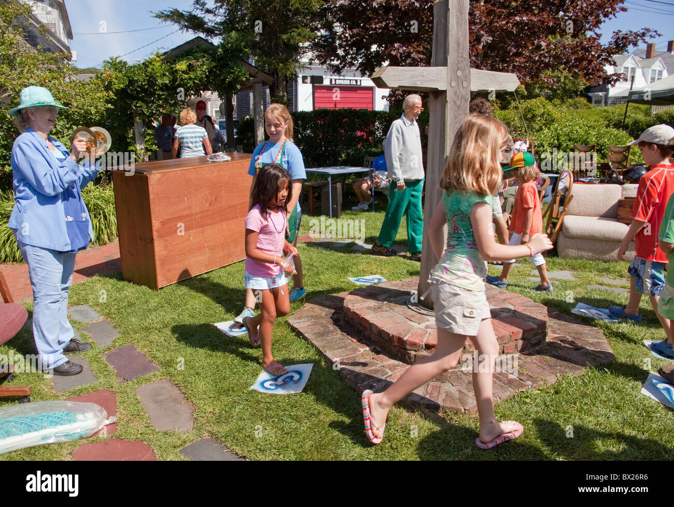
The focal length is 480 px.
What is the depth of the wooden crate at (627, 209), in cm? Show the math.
Endpoints: (627, 197), (623, 223)
True span ≈ 35.7 cm
Apparent span = √((627 − 623)² + (223 − 197)²) = 26 px
Depth = focal length × true span ÷ apparent span = 480 × 35.7 ÷ 26 = 659.1 cm
